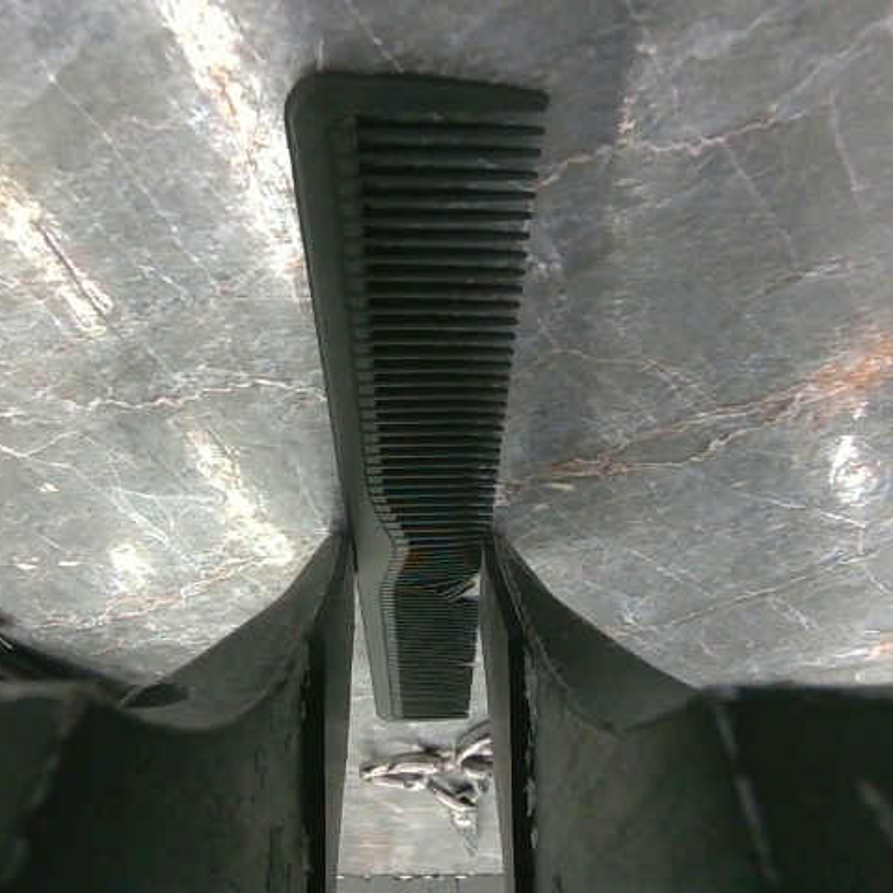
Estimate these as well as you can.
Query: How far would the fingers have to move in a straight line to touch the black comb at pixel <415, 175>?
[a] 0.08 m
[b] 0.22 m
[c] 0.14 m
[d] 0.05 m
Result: a
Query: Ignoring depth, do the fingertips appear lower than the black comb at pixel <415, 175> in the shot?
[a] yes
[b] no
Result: a
